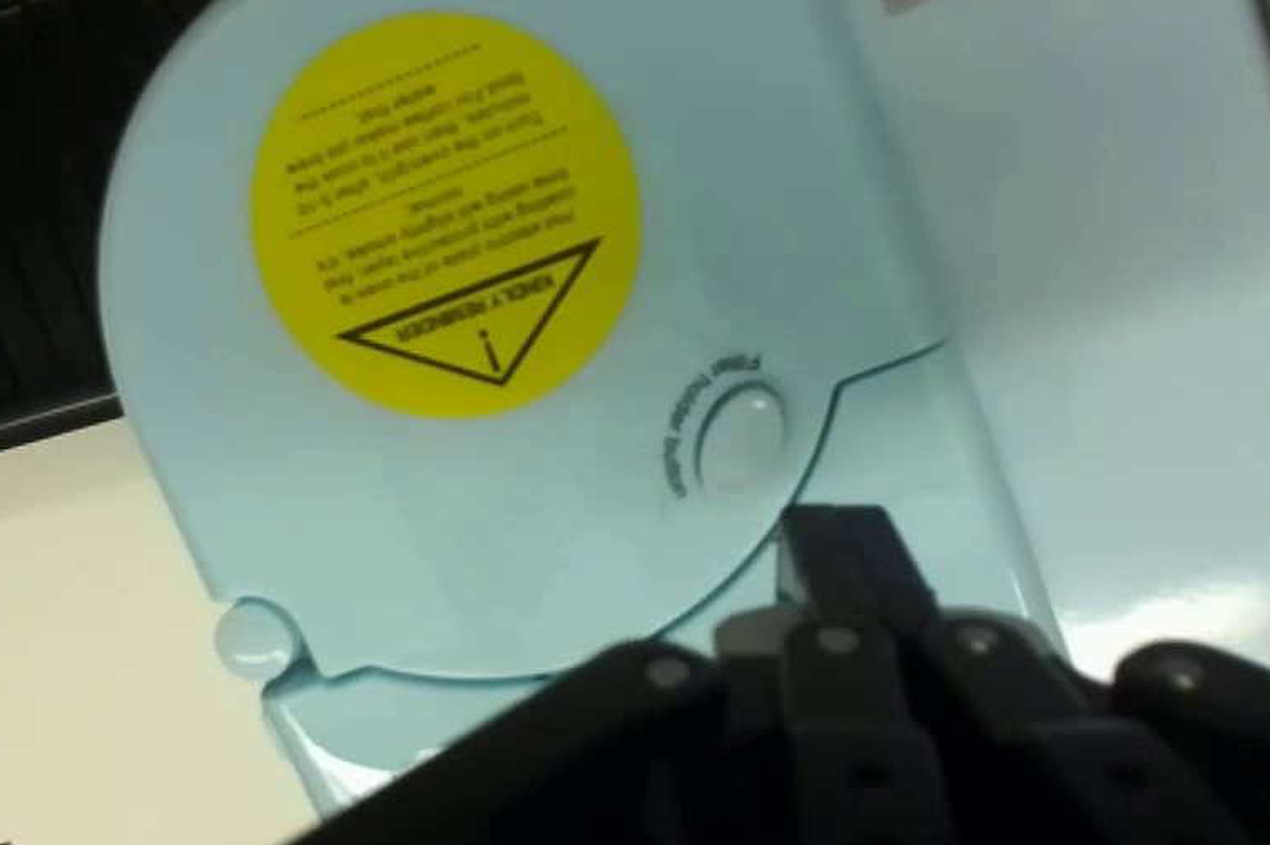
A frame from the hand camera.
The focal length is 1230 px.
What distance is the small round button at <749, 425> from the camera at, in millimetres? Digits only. 198
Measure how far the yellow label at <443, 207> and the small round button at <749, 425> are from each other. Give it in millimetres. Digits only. 61
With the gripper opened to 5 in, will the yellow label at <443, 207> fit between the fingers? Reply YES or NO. YES
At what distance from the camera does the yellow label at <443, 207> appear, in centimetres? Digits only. 19.8
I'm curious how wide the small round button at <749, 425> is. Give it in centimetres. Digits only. 1.4
